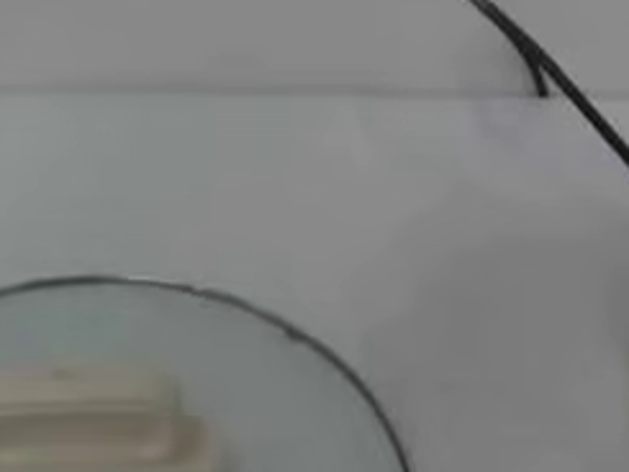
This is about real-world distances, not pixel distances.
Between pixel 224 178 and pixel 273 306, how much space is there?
0.13 metres

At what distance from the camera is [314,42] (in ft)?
2.09

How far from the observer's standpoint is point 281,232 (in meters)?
0.51

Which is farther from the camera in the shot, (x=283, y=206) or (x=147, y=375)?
(x=283, y=206)

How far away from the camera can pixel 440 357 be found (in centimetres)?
43.7

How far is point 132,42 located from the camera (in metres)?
0.62

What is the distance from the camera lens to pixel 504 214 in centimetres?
54.8

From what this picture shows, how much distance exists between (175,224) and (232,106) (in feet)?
0.51

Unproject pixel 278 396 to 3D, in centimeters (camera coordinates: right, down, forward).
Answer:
(-1.8, 7.6, 39.6)

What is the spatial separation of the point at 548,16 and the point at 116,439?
0.47 metres

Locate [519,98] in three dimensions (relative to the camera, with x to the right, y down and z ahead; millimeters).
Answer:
(153, -102, 679)

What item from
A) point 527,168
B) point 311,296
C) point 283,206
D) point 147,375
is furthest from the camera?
point 527,168

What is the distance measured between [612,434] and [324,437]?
13.6 centimetres

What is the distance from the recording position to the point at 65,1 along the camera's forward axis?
596 mm

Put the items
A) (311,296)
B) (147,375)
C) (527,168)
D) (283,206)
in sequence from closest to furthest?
(147,375) → (311,296) → (283,206) → (527,168)

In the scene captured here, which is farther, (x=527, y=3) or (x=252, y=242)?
(x=527, y=3)

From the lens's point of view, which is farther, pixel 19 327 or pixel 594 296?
pixel 594 296

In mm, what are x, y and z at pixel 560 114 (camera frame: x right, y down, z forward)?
(180, -89, 665)

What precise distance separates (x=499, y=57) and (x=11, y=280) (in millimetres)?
400

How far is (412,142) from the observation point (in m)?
0.61

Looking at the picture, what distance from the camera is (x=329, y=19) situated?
0.63 metres

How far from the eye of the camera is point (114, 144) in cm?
57.8

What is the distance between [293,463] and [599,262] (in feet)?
0.80
